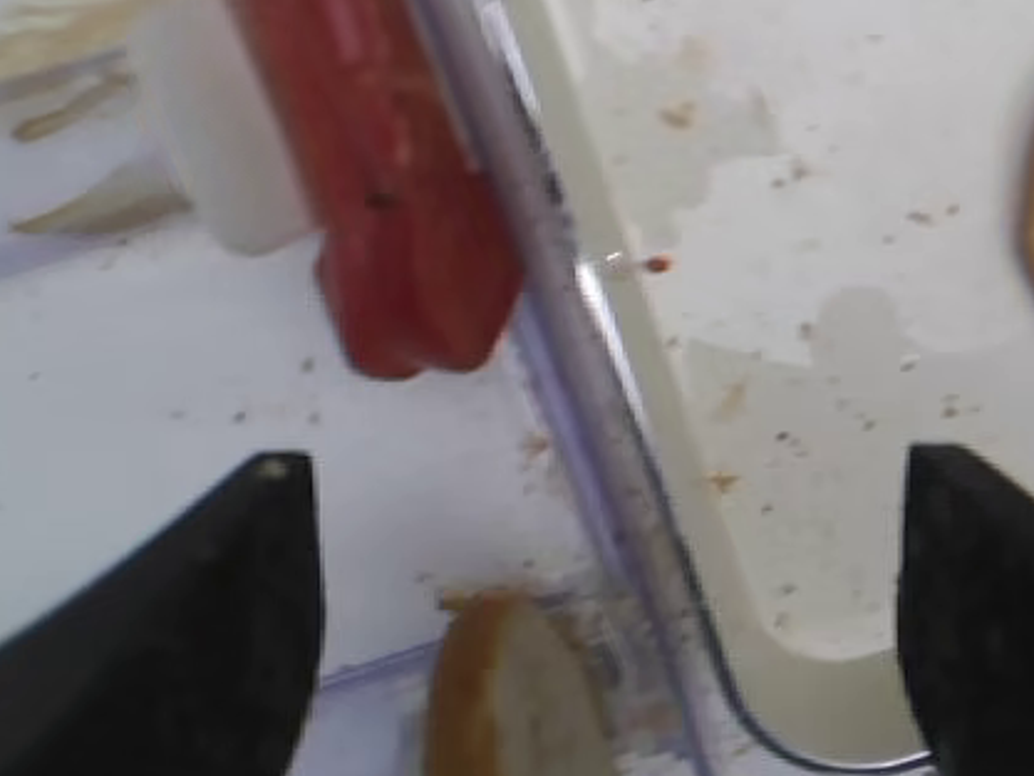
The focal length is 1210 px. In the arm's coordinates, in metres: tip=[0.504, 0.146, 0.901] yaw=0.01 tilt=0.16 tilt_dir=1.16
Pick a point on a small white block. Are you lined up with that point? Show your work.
Small white block: pixel (234, 152)
Spot straight below the gripper: (564, 264)
Gap right in the picture ~ -0.052 m
Gap up in the picture ~ 0.029 m
Picture right, in the arm's axes = (cos(yaw), sin(yaw)) = (cos(0.01), sin(0.01)) = (1.000, 0.010)
Picture up, in the arm's axes = (-sin(yaw), cos(yaw)) = (-0.010, 1.000)
Move = gap right * picture right + gap up * picture up = -0.052 * (1.000, 0.010) + 0.029 * (-0.010, 1.000) = (-0.052, 0.028) m
Goal = tip + move = (0.504, 0.146) + (-0.052, 0.028) = (0.452, 0.174) m
Distance to move = sqrt((-0.052)**2 + 0.028**2) = 0.059 m
Lined up (within 0.02 m)? 0.059 >= 0.02, so no
